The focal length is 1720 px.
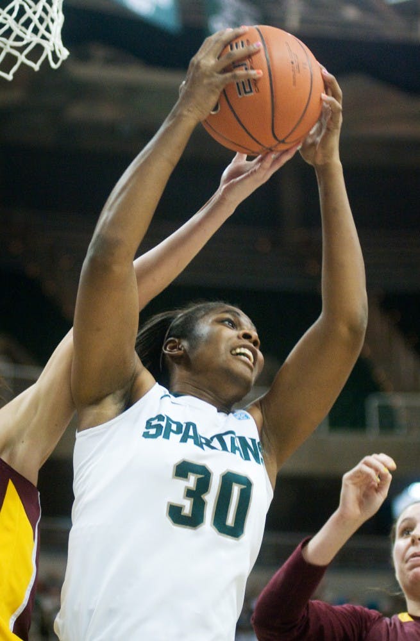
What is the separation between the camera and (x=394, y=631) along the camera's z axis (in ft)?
19.5

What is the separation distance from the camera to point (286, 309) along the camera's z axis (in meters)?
36.1

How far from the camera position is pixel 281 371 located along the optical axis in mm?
5398

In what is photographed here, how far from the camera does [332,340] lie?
5.26 metres

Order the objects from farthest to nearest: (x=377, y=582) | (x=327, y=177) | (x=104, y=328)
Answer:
(x=377, y=582)
(x=327, y=177)
(x=104, y=328)

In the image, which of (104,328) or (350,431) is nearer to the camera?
(104,328)

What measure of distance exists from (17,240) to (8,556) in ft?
98.7

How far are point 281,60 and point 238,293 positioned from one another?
31.1 metres

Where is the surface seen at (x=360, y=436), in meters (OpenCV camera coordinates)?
(2.58, 2.00, 29.48)

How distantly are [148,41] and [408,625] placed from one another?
16.7 meters

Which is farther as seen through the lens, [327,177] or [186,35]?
[186,35]

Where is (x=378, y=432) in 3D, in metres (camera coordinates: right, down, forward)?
(2.89, 1.93, 29.52)

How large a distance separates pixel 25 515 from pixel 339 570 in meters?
23.6

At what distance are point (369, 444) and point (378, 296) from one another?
7.13 metres

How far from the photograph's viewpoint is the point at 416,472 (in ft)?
96.6

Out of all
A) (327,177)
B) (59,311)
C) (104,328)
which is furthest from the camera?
(59,311)

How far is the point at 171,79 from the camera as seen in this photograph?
29.5 metres

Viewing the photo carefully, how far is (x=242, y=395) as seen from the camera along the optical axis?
519 cm

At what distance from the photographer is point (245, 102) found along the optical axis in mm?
5086

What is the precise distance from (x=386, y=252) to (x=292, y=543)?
9935mm

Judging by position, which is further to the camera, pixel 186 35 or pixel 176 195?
pixel 176 195

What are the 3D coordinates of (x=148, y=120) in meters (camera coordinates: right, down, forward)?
(-1.10, -3.57, 30.59)

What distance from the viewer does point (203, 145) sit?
32.9 metres
